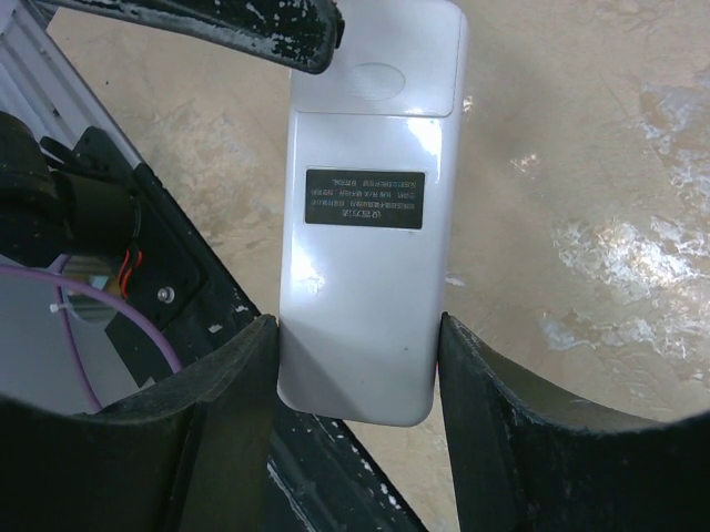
The spot at pixel <495, 510> is how far from the camera (centimeters)? Reply in plain English. In camera coordinates, the spot at pixel <495, 510> has a depth of 8.4 cm.
Tell me how far into the scene the spot at pixel <26, 287> sits, measured from the camera. [centimeters] Reply in plain English. The estimated depth of the spot at pixel <26, 287> from the camera is 43.8 cm.
Can you tell how far the spot at pixel <192, 160> is from the camera (centimeters)? Reply in plain English. The estimated depth of the spot at pixel <192, 160> from the camera is 35.9 cm.
